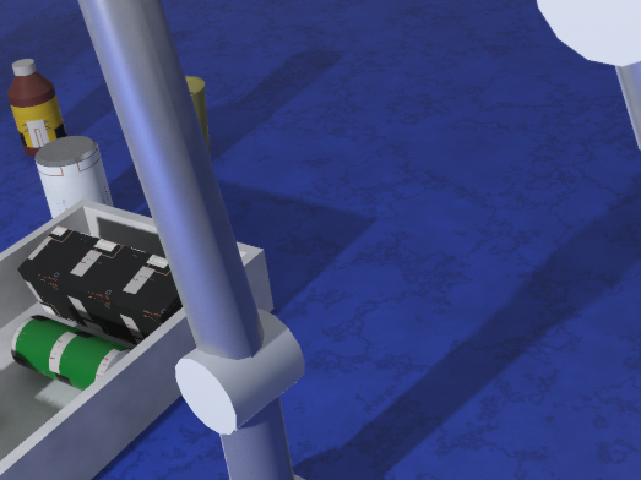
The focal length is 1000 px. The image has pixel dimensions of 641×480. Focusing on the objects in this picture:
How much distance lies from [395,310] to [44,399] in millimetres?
358

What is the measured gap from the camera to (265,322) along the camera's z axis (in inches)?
27.81

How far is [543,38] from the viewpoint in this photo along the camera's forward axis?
63.07 inches

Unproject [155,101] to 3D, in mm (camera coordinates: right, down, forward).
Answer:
(-99, -83, 603)

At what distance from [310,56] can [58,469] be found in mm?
958

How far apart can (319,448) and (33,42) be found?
1228 millimetres

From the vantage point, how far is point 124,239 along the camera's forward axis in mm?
1134

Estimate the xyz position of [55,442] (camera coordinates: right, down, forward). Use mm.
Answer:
(-218, 167, 837)

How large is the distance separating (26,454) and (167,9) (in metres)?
1.273

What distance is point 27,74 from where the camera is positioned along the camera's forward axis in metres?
1.391

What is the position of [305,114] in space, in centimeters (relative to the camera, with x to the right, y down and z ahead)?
(-2.1, -18.3, 146.0)

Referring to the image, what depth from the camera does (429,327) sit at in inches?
39.69

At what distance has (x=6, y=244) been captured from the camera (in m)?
1.242

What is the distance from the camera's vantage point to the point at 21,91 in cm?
139.2

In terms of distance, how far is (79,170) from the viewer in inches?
46.38

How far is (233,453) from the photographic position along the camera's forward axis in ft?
2.393

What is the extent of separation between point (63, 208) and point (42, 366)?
279 millimetres
